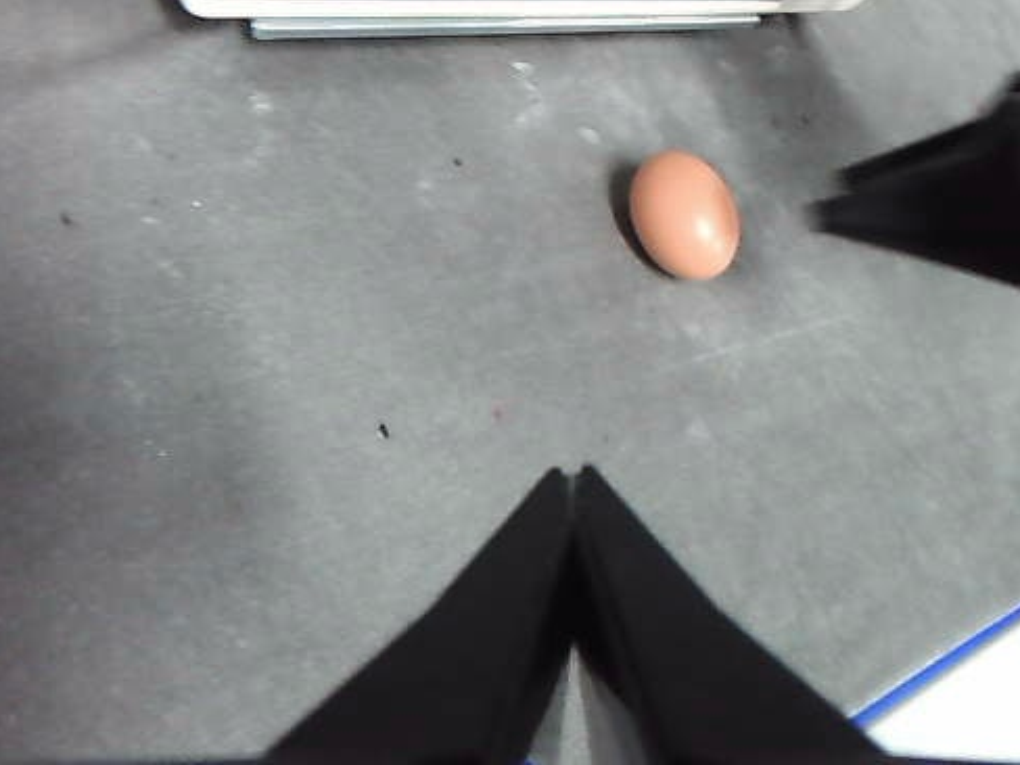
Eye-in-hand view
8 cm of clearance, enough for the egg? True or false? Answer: true
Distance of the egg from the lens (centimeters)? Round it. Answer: 41
